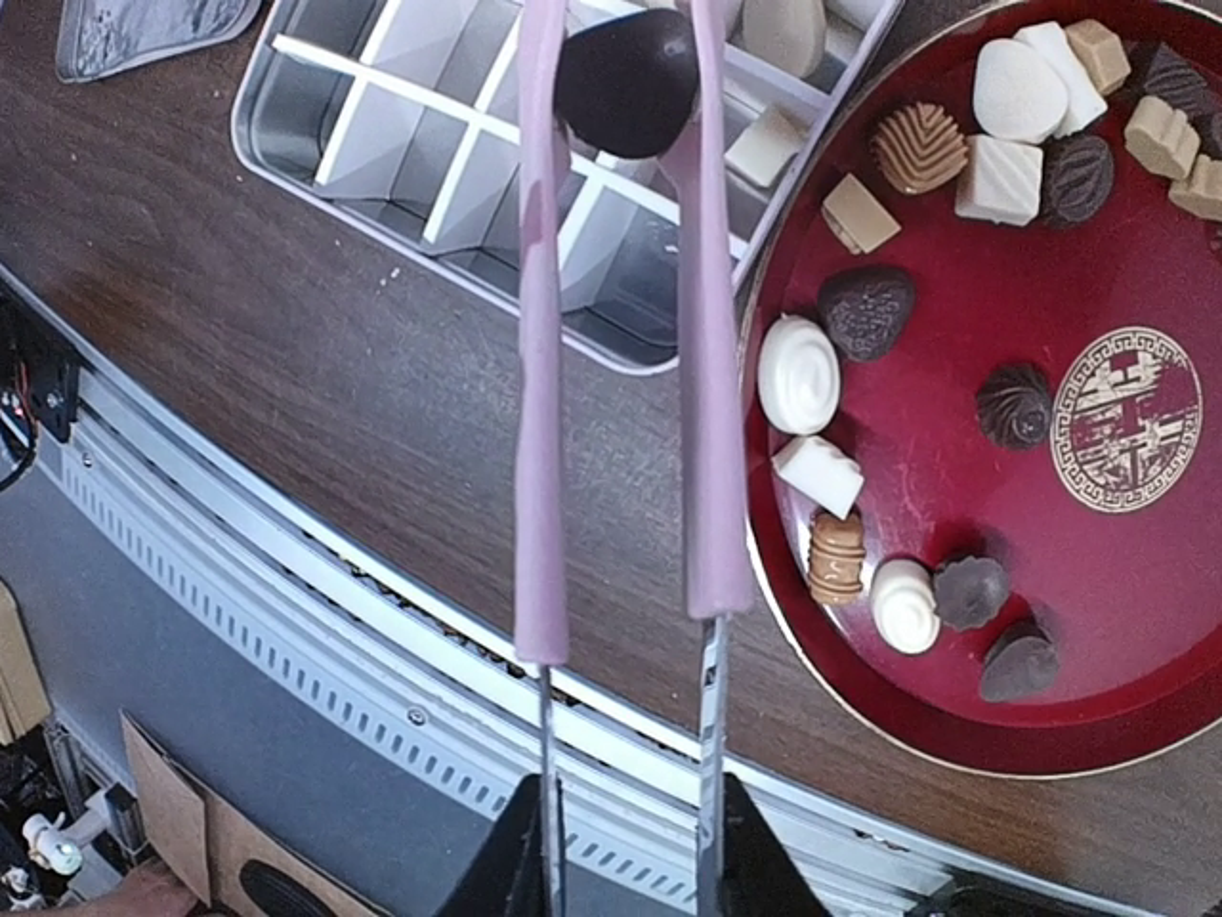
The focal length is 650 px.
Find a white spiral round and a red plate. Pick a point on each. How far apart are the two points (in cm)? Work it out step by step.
White spiral round: pixel (799, 371), depth ≈ 19.7 cm
Red plate: pixel (1121, 587), depth ≈ 20.5 cm
Gap in the image plane ≈ 16.8 cm
Depth gap = 20.5 − 19.7 = 0.8 cm
Total distance = √(gap in the image plane² + depth gap²) = √(16.8² + 0.8²) = 16.8 cm
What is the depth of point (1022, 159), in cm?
16.0
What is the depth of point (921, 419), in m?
0.208
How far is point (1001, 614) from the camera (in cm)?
22.1
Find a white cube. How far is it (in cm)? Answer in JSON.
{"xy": [1003, 176], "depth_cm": 16.4}
